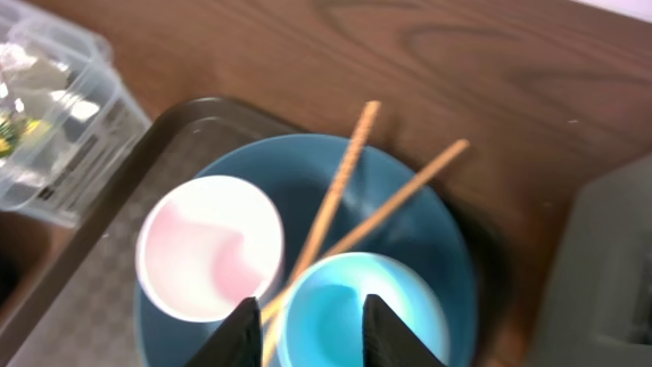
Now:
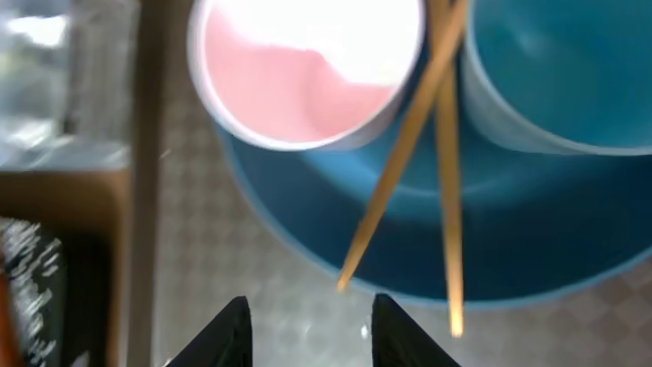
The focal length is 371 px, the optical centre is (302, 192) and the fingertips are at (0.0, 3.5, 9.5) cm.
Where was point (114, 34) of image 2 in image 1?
[120, 144]
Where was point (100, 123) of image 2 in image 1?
[70, 198]
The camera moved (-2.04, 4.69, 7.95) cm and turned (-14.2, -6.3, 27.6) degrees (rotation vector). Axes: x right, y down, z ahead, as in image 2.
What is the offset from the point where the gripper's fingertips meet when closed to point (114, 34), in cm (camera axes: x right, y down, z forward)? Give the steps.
Same point in image 1: (120, 144)
Lens distortion: small
Corrected for the turn = (120, 144) rotated by (14.2, 6.3, -27.6) degrees = (139, 136)
Disparity in y = 136 − 34 = 102 px
Pixels from centre = 136 − 192 = -56 px
Depth = (focal length × move down − pixels from centre × move ahead) / disparity = (371 × 4.69 − (-56) × 7.95) / 102 = (1739.99 − (-445.2)) / 102 = 2185.19 / 102 = 21.4 cm
Right of the camera ≈ -11.0 cm
Down from the camera ≈ -9.2 cm
Offset = (right, down, depth) − fingertips = (-11.0, -9.2, 21.4) − (0.0, 3.5, 9.5) = (-11.0, -12.7, 11.9) cm
Would closing now pinch that exact spot? no
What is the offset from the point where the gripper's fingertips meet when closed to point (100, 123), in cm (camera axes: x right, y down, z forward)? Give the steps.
Same point in image 1: (70, 198)
Lens distortion: small
Corrected for the turn = (70, 198) rotated by (14.2, 6.3, -27.6) degrees = (130, 203)
Disparity in y = 203 − 123 = 80 px
Pixels from centre = 203 − 192 = 11 px
Depth = (focal length × move down − pixels from centre × move ahead) / disparity = (371 × 4.69 − 11 × 7.95) / 80 = (1739.99 − 87.45) / 80 = 1652.54 / 80 = 20.7 cm
Right of the camera = (x − centre x) × depth / focal length = (100 − 302) × 20.7 / 371 = -11.3 cm
Down from the camera = (y − centre y) × depth / focal length = (123 − 192) × 20.7 / 371 = -3.8 cm
Offset = (right, down, depth) − fingertips = (-11.3, -3.8, 20.7) − (0.0, 3.5, 9.5) = (-11.3, -7.3, 11.2) cm
Would closing now pinch that exact spot? no
